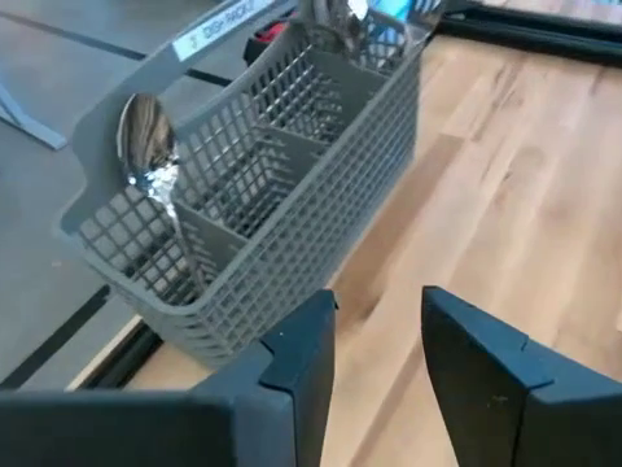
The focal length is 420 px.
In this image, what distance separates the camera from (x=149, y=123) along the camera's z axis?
0.27 m

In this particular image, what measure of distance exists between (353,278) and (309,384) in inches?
12.79

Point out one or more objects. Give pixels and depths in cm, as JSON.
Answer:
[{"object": "spoon", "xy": [149, 147], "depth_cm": 27.3}]

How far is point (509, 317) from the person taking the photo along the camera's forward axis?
0.34 meters

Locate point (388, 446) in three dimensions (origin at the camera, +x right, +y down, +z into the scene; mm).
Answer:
(55, 152, 293)

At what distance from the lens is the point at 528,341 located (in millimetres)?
71

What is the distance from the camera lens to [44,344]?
1.56 meters

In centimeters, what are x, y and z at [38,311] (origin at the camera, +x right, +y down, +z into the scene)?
(-102.5, 29.7, 165.9)

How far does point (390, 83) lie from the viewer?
0.35 metres

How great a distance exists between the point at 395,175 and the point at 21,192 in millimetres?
2259

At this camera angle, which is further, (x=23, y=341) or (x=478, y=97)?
(x=23, y=341)

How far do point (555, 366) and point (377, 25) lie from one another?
0.41m

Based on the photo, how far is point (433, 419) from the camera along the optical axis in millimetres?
298

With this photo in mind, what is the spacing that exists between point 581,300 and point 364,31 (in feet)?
0.99

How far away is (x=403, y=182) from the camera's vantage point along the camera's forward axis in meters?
0.46

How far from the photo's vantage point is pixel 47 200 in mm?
2069

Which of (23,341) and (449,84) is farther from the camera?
(23,341)

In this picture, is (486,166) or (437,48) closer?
(486,166)
